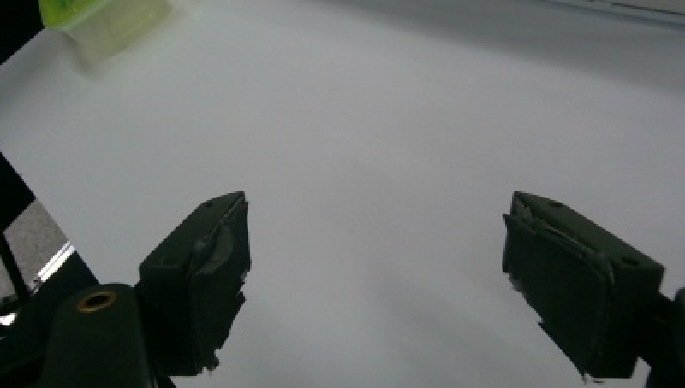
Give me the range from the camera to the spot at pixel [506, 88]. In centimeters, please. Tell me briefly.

Roughly 21.0 cm from the viewpoint.

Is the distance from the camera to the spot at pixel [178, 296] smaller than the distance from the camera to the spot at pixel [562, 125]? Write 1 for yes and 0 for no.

1

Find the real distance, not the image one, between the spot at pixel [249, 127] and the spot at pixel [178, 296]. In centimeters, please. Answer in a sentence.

It's about 21.0 cm.

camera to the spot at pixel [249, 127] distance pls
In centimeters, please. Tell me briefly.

25.9 cm from the camera.

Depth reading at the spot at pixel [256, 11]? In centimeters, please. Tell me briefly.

About 32.1 cm.

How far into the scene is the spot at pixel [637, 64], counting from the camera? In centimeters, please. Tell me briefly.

About 19.1 cm from the camera.

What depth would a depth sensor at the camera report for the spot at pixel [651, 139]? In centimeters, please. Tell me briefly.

About 17.2 cm.

